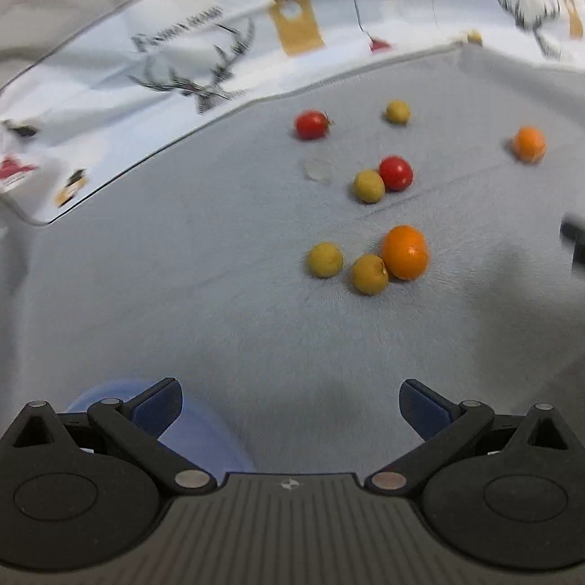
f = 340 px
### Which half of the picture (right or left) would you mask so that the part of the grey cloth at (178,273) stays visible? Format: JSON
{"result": "right"}

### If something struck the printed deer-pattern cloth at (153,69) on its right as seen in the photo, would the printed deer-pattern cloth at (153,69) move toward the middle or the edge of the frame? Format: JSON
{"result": "the edge"}

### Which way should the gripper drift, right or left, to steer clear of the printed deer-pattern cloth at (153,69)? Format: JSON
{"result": "right"}

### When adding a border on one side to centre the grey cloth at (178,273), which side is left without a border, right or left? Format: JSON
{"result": "right"}

